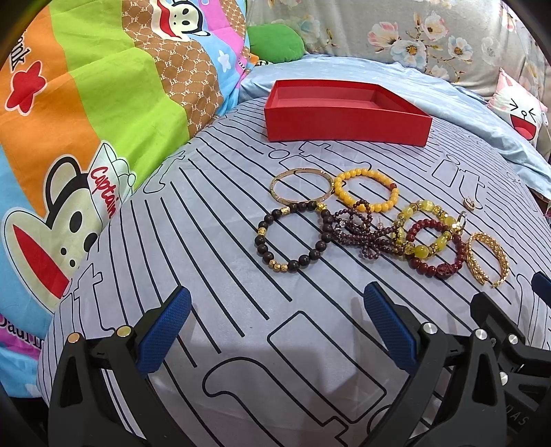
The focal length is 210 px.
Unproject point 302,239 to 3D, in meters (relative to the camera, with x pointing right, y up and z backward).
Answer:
(0.021, -0.012, -0.162)

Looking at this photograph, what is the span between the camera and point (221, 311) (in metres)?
0.127

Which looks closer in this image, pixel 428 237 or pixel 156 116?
pixel 428 237

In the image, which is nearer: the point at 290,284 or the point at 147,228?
the point at 290,284

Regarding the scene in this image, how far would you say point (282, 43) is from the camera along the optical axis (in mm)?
772

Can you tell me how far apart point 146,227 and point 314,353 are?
185 mm

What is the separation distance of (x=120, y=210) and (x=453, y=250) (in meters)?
0.355

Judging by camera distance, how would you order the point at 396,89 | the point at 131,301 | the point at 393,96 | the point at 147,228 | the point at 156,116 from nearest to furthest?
the point at 131,301
the point at 147,228
the point at 156,116
the point at 393,96
the point at 396,89

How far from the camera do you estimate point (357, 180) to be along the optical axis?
0.204 m

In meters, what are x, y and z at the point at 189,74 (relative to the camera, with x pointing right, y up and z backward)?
(-0.165, 0.287, -0.309)

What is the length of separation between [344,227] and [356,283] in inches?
1.97

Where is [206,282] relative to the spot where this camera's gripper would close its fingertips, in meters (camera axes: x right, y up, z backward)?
(-0.049, -0.008, -0.011)

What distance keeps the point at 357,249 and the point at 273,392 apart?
0.114 metres

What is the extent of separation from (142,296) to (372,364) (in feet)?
0.544

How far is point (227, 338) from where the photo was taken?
11.4 centimetres

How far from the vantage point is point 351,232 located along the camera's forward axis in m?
0.161

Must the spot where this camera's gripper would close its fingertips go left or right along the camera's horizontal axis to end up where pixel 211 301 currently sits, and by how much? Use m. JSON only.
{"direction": "left", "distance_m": 0.043}

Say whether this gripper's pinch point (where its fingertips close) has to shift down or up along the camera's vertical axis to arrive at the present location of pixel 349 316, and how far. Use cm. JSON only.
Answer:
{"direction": "down", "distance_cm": 2.3}

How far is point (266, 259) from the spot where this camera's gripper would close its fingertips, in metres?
0.021

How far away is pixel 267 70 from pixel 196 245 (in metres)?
0.686

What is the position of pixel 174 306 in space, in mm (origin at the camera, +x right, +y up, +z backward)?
(-52, -43, -94)

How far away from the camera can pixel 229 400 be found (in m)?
0.086

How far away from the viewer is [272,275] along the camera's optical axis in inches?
5.58

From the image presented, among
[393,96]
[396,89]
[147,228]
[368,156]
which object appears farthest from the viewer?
[396,89]

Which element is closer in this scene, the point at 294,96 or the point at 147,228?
the point at 147,228

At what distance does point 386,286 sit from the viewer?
0.413 feet

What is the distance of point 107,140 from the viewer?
212mm
